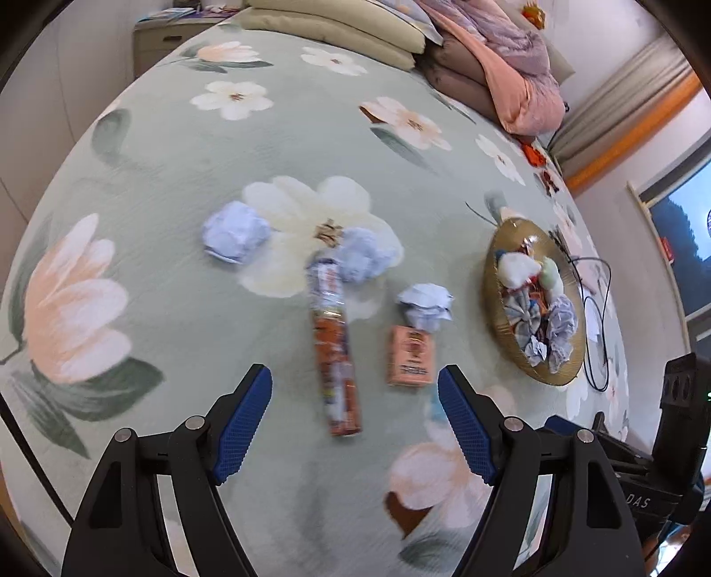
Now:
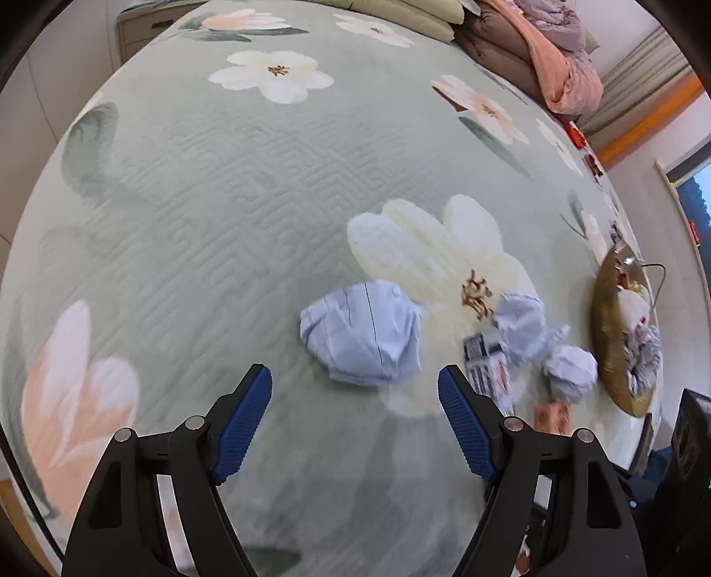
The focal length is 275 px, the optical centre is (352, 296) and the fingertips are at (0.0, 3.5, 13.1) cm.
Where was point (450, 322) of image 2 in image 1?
[300, 245]
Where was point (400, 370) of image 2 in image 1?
[248, 255]
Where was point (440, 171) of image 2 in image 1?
[329, 162]
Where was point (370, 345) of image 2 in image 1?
[229, 233]
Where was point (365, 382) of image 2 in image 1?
[226, 260]
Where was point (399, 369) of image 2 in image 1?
[246, 254]
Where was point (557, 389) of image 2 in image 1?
[410, 315]
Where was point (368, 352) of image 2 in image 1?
[227, 236]
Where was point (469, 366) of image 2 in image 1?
[308, 272]
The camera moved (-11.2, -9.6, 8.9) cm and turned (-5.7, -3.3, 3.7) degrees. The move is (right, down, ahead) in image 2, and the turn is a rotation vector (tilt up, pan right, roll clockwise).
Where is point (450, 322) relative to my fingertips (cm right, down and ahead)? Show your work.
Same point in image 1: (300, 245)
Lens distortion: small
Without the rotation = (300, 245) rotated by (5.7, 3.3, -3.7) degrees = (311, 220)
Disparity in x = 311 − 450 = -139 px
Pixels from centre = 311 − 352 = -41 px
Depth = (focal length × move right − pixels from centre × move ahead) / disparity = (275 × (-11.2) − (-41) × 8.9) / (-139) = (-3080 − (-364.9)) / (-139) = -2715.1 / (-139) = 19.5 cm
Right of the camera ≈ 7.4 cm
Down from the camera ≈ 1.9 cm
From the fingertips = (right, down, depth) − fingertips = (7.4, 1.9, 19.5) − (0.0, 3.5, 13.1) = (7.4, -1.6, 6.4) cm
Would the fingertips close on that exact spot? no
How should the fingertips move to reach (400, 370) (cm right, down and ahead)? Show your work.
Same point in image 1: (248, 255)
Lens distortion: too large to triangulate
Depth ≈ 14.2 cm
Right of the camera = (x − centre x) × depth / focal length = (400 − 352) × 14.2 / 275 = 2.5 cm
Down from the camera = (y − centre y) × depth / focal length = (370 − 296) × 14.2 / 275 = 3.8 cm
From the fingertips = (right, down, depth) − fingertips = (2.5, 3.8, 14.2) − (0.0, 3.5, 13.1) = (2.5, 0.3, 1.1) cm
Would the fingertips close on that exact spot? maybe
